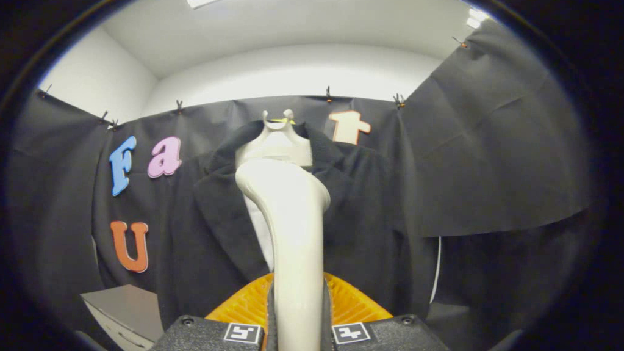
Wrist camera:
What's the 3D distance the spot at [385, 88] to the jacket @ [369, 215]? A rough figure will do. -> Looks like 1.06 m.
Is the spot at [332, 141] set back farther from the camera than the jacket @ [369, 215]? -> yes
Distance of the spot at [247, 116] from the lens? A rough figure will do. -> It's roughly 0.86 m from the lens.
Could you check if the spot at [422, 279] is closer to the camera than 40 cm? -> no
